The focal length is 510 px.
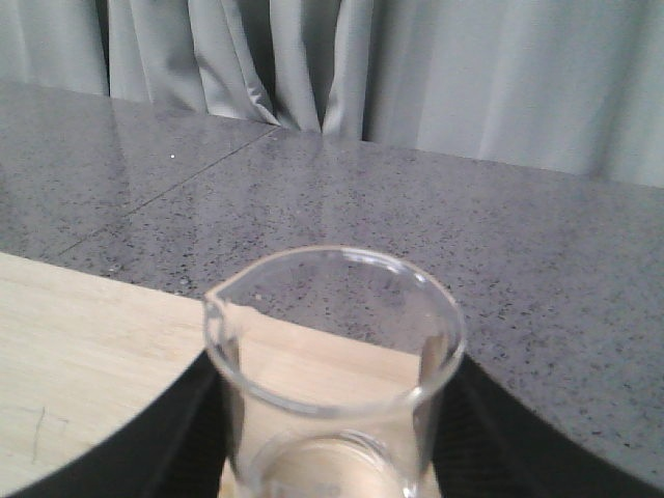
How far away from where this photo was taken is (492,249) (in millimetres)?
305

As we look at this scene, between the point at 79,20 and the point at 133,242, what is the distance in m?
0.377

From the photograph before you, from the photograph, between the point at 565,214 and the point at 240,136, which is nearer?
the point at 565,214

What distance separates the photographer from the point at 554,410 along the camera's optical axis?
18.8 centimetres

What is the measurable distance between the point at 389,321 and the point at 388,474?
40mm

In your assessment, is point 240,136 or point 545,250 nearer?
point 545,250

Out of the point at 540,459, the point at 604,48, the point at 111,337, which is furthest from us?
the point at 604,48

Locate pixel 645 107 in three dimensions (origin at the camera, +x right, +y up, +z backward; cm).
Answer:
(26.2, 11.0, -43.3)

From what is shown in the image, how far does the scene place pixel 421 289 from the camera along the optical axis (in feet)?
0.419

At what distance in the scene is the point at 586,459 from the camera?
0.071 meters

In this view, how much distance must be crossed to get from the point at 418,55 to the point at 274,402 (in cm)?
44.4

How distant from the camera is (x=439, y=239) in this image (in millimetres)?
312

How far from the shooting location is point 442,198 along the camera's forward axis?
0.374 metres

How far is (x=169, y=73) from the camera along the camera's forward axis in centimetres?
52.3

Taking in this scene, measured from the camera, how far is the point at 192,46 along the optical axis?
0.521 metres

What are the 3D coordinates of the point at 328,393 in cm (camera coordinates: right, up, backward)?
(-0.2, -4.4, -14.4)

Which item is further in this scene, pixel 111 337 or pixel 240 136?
pixel 240 136

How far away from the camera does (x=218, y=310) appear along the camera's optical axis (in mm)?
116

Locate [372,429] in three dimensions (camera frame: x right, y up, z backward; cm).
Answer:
(0.7, -3.5, -9.4)

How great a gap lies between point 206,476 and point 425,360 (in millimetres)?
50

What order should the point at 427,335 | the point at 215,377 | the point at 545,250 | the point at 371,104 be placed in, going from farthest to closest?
the point at 371,104, the point at 545,250, the point at 427,335, the point at 215,377

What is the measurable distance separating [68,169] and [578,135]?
410 millimetres

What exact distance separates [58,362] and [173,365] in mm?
36
